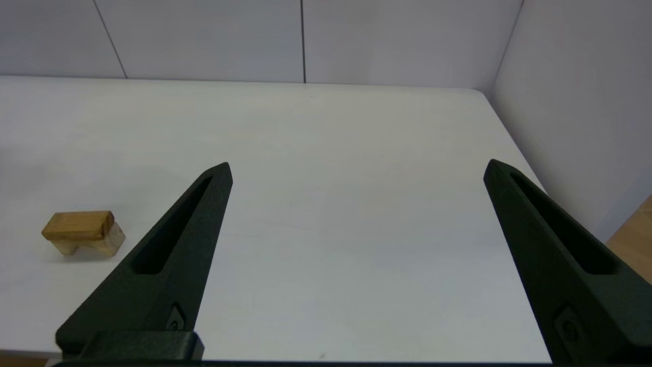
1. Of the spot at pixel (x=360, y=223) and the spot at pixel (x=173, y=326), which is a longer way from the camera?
The spot at pixel (x=360, y=223)
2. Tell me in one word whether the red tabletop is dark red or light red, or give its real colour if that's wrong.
White
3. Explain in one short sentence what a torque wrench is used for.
A torque wrench is used to tighten a bolt or nut to a set torque.
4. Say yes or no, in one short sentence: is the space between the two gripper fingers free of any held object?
Yes, the gripper fingers aren't holding anything.
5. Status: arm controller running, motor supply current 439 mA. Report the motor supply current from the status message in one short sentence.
The motor supply current is 439 mA.
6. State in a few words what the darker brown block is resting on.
On a paler wooden block
